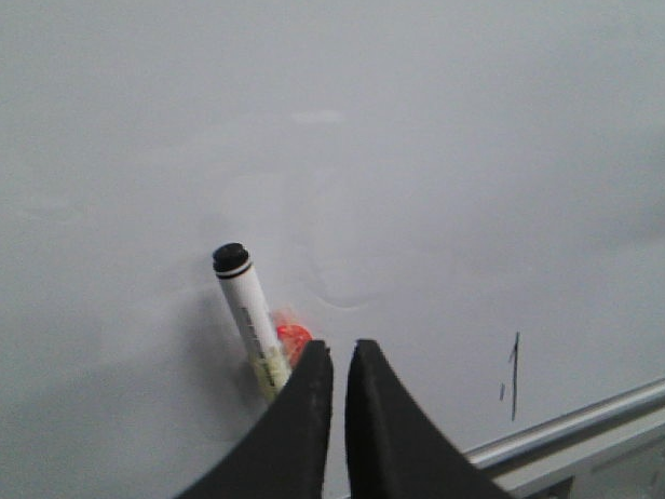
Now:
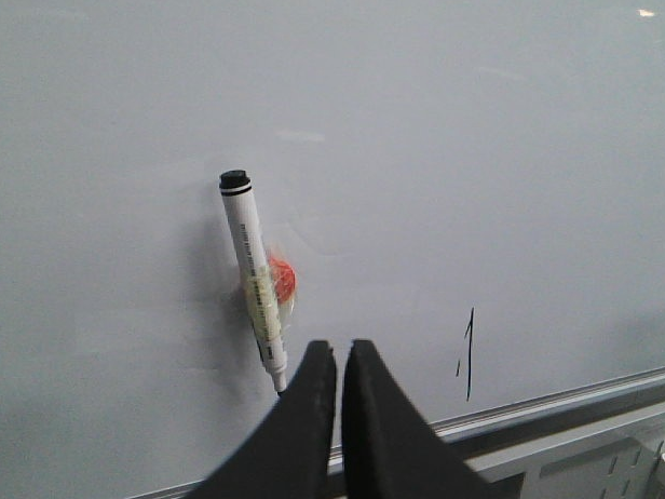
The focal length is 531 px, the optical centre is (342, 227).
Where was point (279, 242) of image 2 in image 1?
[290, 304]
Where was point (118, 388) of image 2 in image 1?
[126, 476]
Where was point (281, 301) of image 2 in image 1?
hidden
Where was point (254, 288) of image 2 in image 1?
[264, 371]
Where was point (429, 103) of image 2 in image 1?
[460, 123]
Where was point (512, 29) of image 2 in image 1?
[563, 18]
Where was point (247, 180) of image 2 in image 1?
[245, 257]
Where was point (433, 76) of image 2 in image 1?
[464, 91]
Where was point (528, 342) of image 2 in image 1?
[579, 356]
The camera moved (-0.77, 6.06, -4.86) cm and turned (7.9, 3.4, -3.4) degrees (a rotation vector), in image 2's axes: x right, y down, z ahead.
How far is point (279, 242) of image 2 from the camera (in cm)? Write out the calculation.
Same point in image 1: (290, 304)
Lens distortion: small
Corrected for the turn = (290, 304) rotated by (-7.9, -3.4, 3.4) degrees = (249, 377)
Shift in y = 377 − 242 = 135 px
Pixels from centre = 377 − 227 = 150 px
Depth = (focal length × move down − pixels from centre × move ahead) / shift = (531 × 6.06 − 150 × (-4.86)) / 135 = (3217.86 − (-729)) / 135 = 3946.86 / 135 = 29.2 cm
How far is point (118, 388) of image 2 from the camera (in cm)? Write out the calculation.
Same point in image 1: (126, 476)
Lens distortion: small
Corrected for the turn = (126, 476) rotated by (-7.9, -3.4, 3.4) degrees = (51, 565)
Shift in y = 565 − 388 = 177 px
Pixels from centre = 565 − 227 = 338 px
Depth = (focal length × move down − pixels from centre × move ahead) / shift = (531 × 6.06 − 338 × (-4.86)) / 177 = (3217.86 − (-1642.68)) / 177 = 4860.54 / 177 = 27.5 cm
